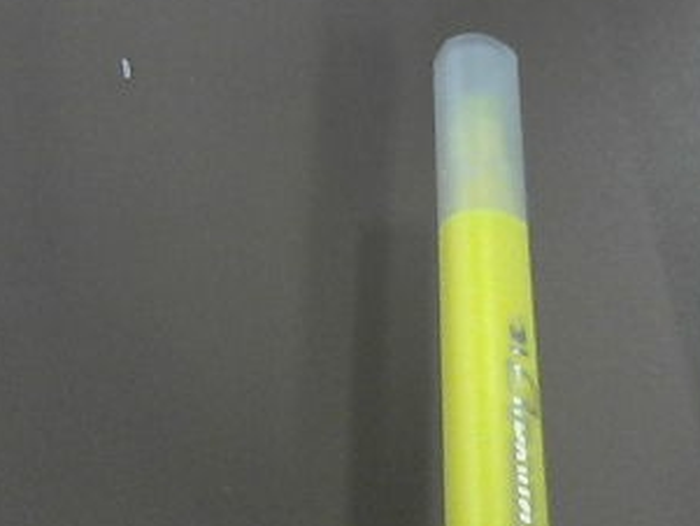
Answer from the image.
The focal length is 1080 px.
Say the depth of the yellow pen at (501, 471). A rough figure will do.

around 17 centimetres

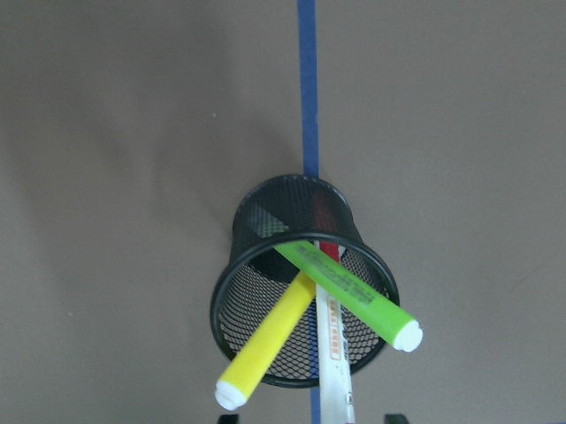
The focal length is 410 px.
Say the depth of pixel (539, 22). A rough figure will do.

around 24 centimetres

